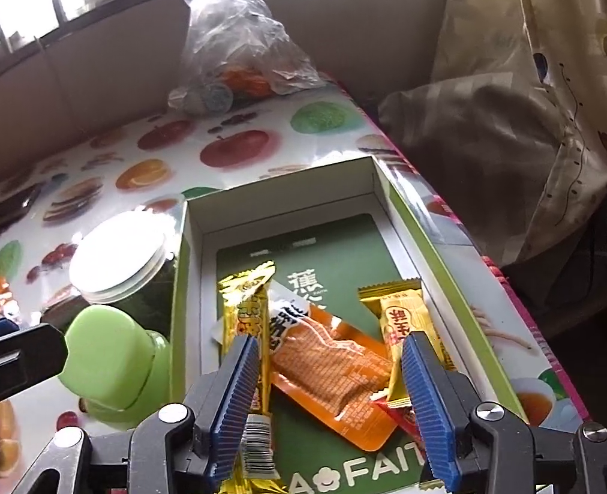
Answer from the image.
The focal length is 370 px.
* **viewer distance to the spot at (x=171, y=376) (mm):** 165
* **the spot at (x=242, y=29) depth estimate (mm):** 412
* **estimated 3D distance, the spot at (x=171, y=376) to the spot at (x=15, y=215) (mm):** 444
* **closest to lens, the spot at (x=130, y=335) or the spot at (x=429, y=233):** spot at (x=130, y=335)
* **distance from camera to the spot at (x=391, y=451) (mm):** 151
